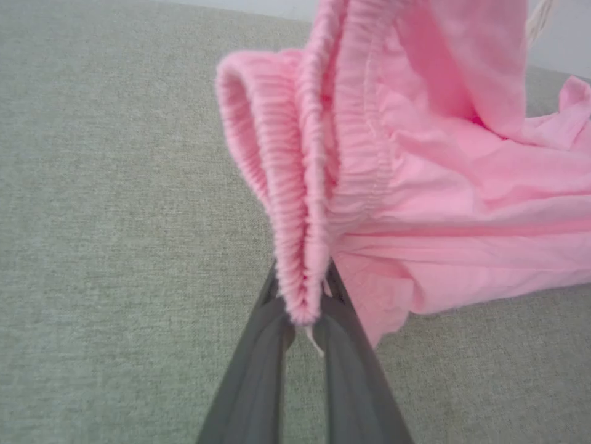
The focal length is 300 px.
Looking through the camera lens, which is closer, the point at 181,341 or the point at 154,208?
the point at 181,341

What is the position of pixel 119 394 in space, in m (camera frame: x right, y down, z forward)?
(-0.070, 0.068, 0.118)

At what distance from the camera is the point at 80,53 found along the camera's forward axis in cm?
21.7

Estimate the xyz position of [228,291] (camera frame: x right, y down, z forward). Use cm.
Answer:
(-3.1, 3.3, 14.3)

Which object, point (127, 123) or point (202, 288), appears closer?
point (202, 288)

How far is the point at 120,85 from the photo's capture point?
0.664ft

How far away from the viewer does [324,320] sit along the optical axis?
7.3 cm

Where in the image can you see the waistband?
(292, 184)

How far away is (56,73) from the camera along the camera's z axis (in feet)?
0.661

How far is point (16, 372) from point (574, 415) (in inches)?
10.43

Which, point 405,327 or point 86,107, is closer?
point 405,327

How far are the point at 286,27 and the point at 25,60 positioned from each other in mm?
206

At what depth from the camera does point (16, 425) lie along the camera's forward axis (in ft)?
0.358

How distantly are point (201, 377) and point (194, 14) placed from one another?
298mm

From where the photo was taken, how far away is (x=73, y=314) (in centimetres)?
12.9

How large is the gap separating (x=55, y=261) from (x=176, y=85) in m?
0.134

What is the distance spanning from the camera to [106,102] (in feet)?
0.631

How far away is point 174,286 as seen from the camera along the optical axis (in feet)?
0.460
